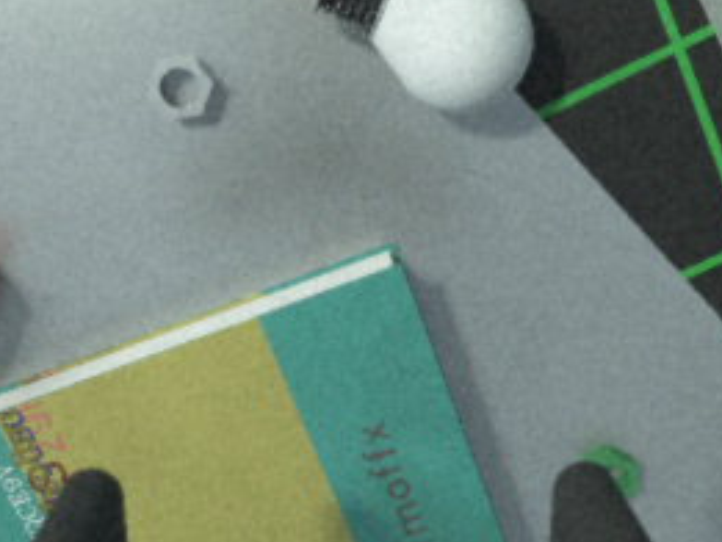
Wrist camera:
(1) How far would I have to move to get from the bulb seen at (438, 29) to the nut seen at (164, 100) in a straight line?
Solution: 63 mm
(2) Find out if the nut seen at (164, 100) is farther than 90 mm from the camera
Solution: Yes
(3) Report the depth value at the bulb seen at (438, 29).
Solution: 196 mm
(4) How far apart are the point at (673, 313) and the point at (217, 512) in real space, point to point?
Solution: 121 mm
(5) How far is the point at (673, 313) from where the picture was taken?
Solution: 244 mm
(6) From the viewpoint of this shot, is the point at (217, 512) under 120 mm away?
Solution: No
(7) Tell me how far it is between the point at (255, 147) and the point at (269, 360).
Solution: 49 mm
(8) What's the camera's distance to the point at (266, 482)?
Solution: 229 mm
